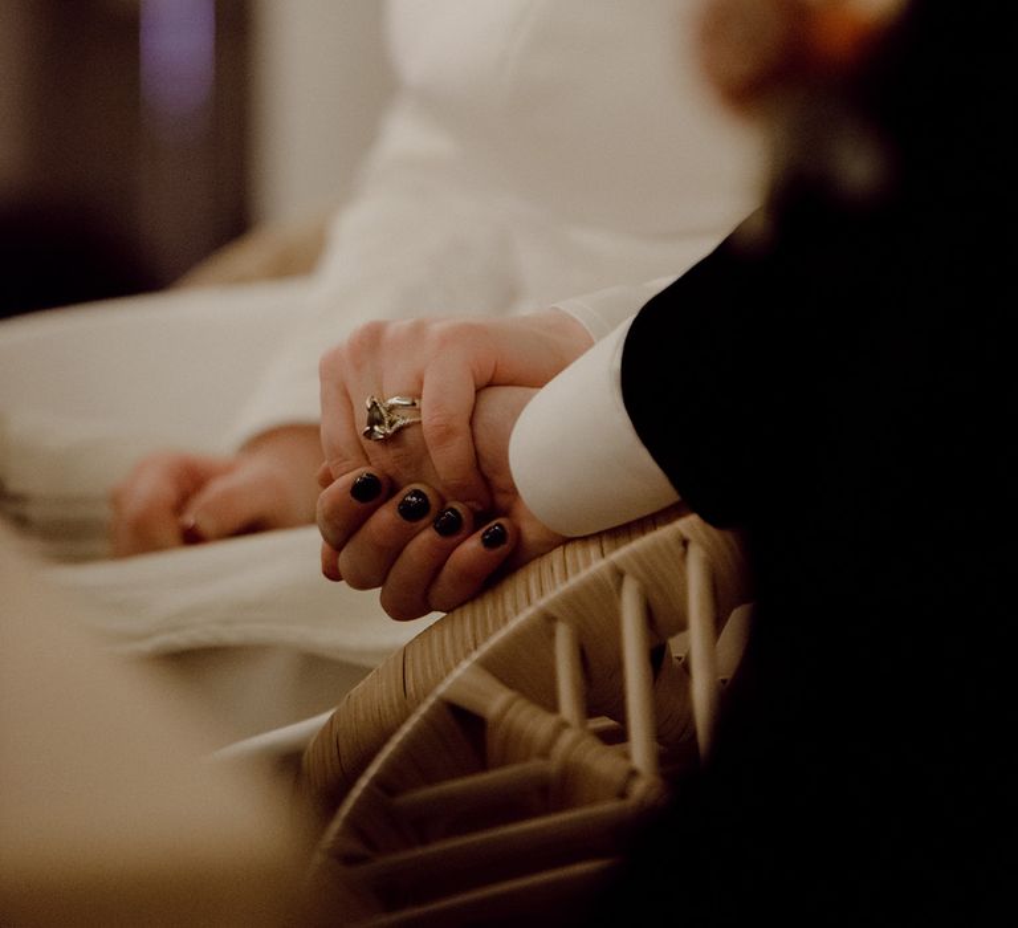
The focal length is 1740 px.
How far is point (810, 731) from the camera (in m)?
0.669
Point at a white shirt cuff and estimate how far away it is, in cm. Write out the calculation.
Location: (586, 448)
Edge pixels: (581, 358), (589, 533)
Span in the image = √((589 - 581)² + (533 - 358)²) = 175 px
True span ≈ 8.0 cm
Depth = focal length · true span / span in the image = 1740 · 8.0 / 175 = 79.5 cm
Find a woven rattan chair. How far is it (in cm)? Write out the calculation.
Location: (529, 733)
Edge pixels: (310, 920), (740, 546)
Span in the image = √((740 - 310)² + (920 - 546)²) = 570 px
True span ≈ 26.7 cm
Depth = focal length · true span / span in the image = 1740 · 26.7 / 570 = 81.5 cm
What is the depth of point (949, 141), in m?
0.637
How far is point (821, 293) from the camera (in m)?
0.679
